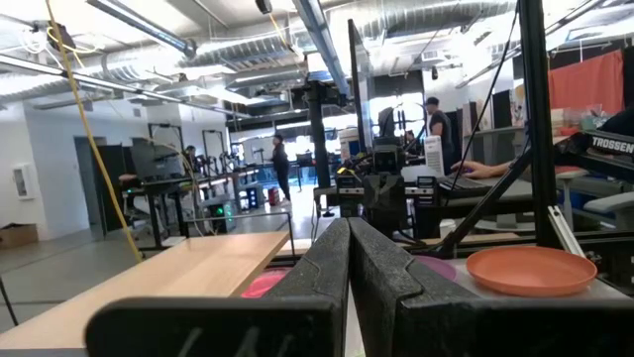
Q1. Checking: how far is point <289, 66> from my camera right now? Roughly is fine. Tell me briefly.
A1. I'd say 4.9m.

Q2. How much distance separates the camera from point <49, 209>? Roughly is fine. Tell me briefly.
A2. Looks like 5.0m.

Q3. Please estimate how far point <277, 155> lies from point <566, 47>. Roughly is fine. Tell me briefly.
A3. They're about 4.3m apart.

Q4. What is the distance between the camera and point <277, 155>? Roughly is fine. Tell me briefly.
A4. Depth: 4.8m.

